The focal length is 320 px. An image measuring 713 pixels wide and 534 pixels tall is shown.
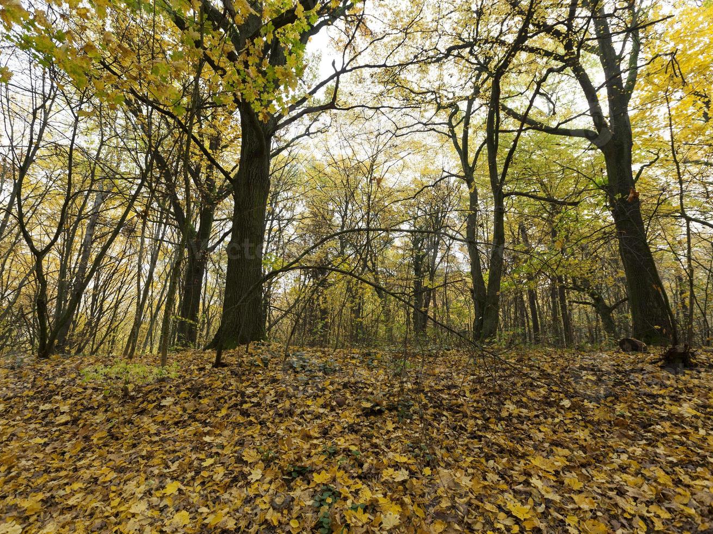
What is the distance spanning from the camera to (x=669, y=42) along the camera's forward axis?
22.2 ft

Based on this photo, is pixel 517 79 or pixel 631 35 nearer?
pixel 631 35

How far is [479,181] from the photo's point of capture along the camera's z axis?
1334 centimetres

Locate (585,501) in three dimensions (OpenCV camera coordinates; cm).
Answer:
(176, 181, 259)

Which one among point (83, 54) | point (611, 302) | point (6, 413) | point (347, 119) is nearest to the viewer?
point (83, 54)

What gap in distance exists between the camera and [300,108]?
8.49m

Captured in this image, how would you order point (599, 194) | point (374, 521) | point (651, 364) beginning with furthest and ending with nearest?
point (599, 194), point (651, 364), point (374, 521)

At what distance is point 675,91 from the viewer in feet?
20.2

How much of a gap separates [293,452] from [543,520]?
6.91 feet

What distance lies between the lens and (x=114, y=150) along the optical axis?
26.7 ft

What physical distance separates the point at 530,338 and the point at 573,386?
28.6ft

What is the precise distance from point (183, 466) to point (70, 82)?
19.0 feet

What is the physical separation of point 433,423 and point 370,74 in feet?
26.2

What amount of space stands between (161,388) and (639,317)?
8.31m

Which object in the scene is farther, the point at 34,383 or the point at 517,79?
the point at 517,79

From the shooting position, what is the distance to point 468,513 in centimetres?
250

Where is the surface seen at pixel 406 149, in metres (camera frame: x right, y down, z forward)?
(1.66, -4.05, 11.13)

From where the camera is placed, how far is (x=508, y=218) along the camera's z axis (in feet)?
37.6

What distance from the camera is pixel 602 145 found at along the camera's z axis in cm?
718

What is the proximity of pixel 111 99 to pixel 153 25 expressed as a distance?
0.90 m

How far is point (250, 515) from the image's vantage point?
2452mm

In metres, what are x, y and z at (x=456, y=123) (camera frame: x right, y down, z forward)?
(3.05, -4.41, 10.10)

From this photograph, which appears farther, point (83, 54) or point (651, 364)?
point (651, 364)
